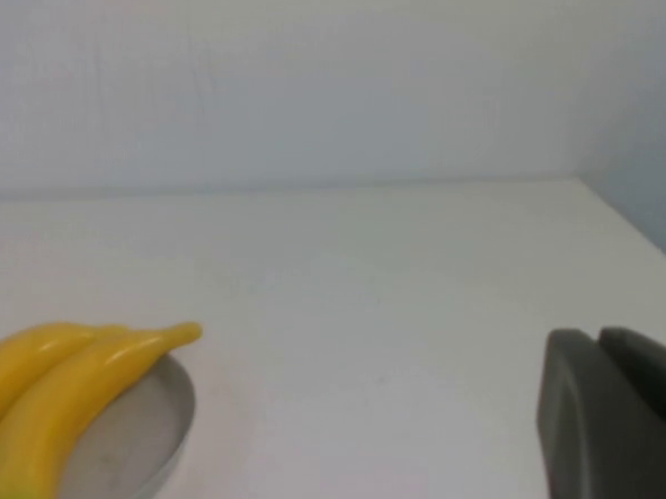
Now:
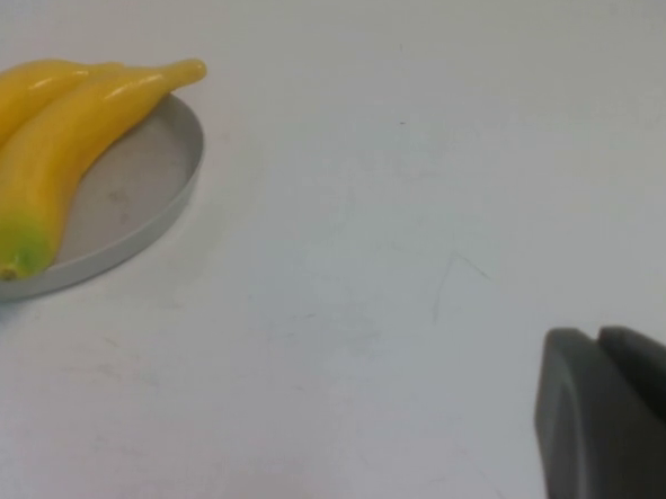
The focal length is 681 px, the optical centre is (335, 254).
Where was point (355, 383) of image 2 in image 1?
out of view
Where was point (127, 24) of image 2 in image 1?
[131, 279]
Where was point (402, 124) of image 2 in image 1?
[384, 383]
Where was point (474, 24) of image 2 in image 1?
[447, 284]
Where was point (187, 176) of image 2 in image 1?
[178, 437]
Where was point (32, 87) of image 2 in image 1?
[39, 352]
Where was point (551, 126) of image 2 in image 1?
[523, 389]
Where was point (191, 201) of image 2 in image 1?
[180, 464]
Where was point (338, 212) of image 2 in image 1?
[324, 477]
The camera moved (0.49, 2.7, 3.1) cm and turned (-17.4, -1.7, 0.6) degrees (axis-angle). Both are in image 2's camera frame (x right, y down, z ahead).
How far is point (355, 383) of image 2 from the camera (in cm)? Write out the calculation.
Same point in image 1: out of view, so can't triangulate
Depth by eye ≈ 28.2 cm
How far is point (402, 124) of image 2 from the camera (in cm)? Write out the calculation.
Same point in image 1: (384, 383)
Lens distortion: small
With the camera's turn undone = (384, 383) rotated by (17.4, 1.7, -0.6) degrees = (404, 174)
Shift in y = 174 - 124 = 50 px
Pixels from centre = 174 - 254 = -80 px
Depth = (focal length * move down - pixels from centre * move ahead) / shift = (681 * 2.7 - (-80) * 3.1) / 50 = (1838.7 - (-248)) / 50 = 2086.7 / 50 = 41.7 cm
